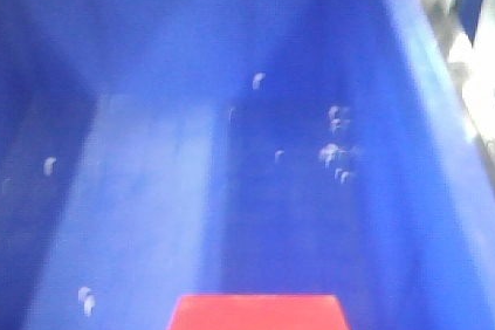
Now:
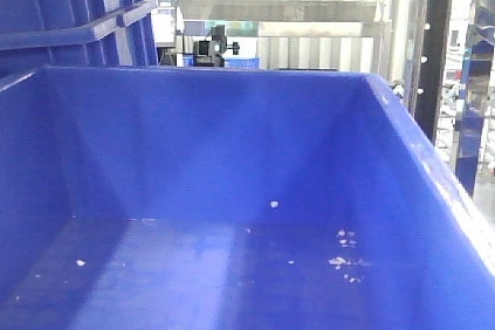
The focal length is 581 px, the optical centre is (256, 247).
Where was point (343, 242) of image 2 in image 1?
[335, 122]
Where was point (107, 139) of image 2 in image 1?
[59, 9]
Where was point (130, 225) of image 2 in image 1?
[99, 108]
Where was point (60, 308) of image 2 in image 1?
[36, 227]
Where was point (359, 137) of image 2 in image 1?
[356, 5]
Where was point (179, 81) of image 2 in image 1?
out of view
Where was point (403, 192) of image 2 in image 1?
[405, 124]
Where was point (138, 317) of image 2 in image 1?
[120, 235]
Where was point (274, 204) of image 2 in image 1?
[259, 77]
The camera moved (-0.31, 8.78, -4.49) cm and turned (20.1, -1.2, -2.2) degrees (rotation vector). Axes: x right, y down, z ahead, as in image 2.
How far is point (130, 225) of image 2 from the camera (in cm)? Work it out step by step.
In image 1: (99, 108)
Lens distortion: small
Corrected for the turn = (99, 108) rotated by (-20.1, 1.2, 2.2) degrees = (117, 309)
Shift in y = 309 − 225 = 84 px
Pixels from centre = 309 − 247 = 62 px
Depth = (focal length × move down − pixels from centre × move ahead) ÷ shift = (581 × 8.78 − 62 × (-4.49)) ÷ 84 = (5101.18 − (-278.38)) ÷ 84 = 5379.56 ÷ 84 = 64.0 cm
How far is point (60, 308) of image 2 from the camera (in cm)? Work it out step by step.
In image 1: (36, 227)
Lens distortion: small
Corrected for the turn = (36, 227) rotated by (-20.1, 1.2, 2.2) degrees = (37, 428)
Shift in y = 428 − 308 = 120 px
Pixels from centre = 428 − 247 = 181 px
Depth = (focal length × move down − pixels from centre × move ahead) ÷ shift = (581 × 8.78 − 181 × (-4.49)) ÷ 120 = (5101.18 − (-812.69)) ÷ 120 = 5913.87 ÷ 120 = 49.3 cm
